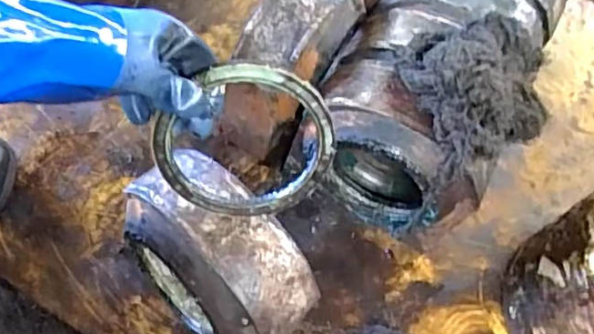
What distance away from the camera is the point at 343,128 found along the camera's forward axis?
0.700 metres

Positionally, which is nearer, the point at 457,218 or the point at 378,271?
the point at 457,218

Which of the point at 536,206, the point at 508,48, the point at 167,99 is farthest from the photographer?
the point at 536,206

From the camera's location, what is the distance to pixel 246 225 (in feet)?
1.892

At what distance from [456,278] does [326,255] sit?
0.600 ft

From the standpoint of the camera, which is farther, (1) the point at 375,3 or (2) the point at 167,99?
(1) the point at 375,3

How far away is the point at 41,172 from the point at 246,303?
429 millimetres

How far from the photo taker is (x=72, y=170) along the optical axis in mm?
824

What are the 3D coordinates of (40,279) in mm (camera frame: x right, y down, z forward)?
(-340, 149, 744)

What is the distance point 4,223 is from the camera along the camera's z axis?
76.4 cm

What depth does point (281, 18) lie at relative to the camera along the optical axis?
72.8 cm

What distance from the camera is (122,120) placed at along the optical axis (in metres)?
0.878

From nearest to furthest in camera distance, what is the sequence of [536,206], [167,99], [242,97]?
[167,99], [242,97], [536,206]

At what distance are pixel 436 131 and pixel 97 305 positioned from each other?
18.54 inches

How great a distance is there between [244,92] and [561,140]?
54.2 centimetres

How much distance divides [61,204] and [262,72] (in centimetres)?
45.8

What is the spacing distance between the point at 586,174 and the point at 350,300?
0.436 m

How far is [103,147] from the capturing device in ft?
2.790

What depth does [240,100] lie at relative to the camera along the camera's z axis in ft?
2.649

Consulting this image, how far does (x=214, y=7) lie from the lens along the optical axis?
1.014 metres

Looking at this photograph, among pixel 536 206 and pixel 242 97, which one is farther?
pixel 536 206

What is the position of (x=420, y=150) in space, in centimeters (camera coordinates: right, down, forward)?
(13.2, -1.9, 67.3)

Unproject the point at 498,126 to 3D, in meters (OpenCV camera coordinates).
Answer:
(0.213, -0.045, 0.674)
